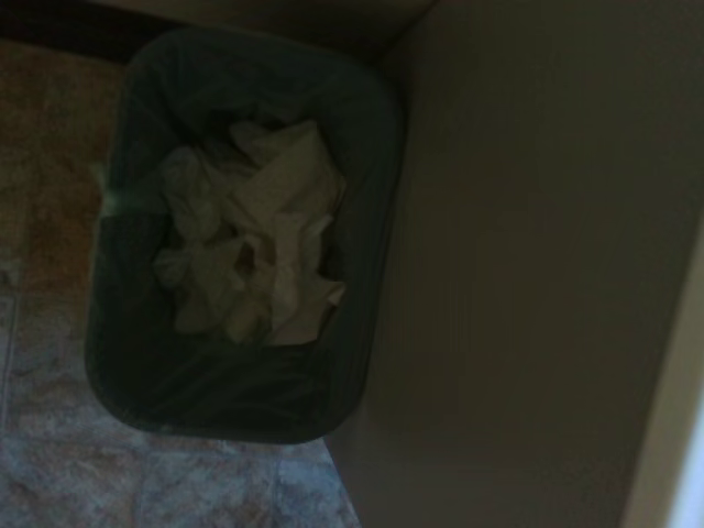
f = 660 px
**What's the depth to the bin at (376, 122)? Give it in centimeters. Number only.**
66.1

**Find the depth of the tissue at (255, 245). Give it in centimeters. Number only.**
84.5

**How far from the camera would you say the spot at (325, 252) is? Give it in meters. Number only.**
0.869

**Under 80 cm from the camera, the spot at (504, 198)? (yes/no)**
yes

